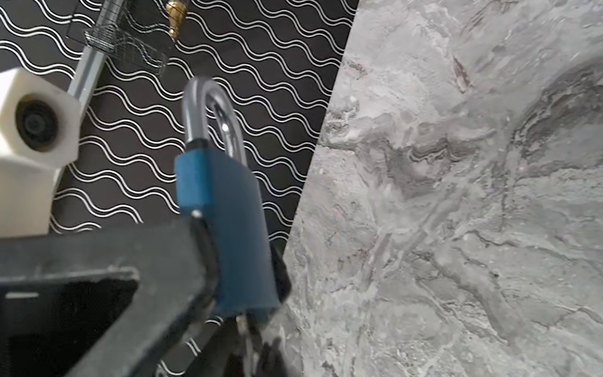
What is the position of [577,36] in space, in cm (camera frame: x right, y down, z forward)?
(20.6, -11.0, 31.5)

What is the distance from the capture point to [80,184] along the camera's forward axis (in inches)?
22.64

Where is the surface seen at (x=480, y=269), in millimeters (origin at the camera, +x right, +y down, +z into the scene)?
(137, 57, 333)

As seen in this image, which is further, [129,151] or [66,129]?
[129,151]

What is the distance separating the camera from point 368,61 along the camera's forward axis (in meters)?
0.594

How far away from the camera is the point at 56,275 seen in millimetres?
81

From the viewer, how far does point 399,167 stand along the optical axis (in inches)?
18.08

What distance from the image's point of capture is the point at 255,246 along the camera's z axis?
0.103 m

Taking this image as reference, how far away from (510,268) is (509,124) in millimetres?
113

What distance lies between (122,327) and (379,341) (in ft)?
1.203

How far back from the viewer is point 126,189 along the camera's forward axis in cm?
60.6

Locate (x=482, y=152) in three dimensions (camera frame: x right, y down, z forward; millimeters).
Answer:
(155, -32, 363)

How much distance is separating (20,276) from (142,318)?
3.2 centimetres

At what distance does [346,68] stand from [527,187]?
402mm

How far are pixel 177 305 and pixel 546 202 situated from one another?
30.0 centimetres

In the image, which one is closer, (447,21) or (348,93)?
(447,21)

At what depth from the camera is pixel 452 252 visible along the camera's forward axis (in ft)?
1.186

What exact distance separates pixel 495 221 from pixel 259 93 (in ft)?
1.536

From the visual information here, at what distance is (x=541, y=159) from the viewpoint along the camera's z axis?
1.030 feet

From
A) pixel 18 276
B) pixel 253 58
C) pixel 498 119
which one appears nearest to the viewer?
pixel 18 276

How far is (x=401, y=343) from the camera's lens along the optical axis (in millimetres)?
383

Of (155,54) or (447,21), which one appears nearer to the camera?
(447,21)

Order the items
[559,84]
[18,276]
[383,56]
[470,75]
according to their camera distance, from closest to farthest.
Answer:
[18,276]
[559,84]
[470,75]
[383,56]
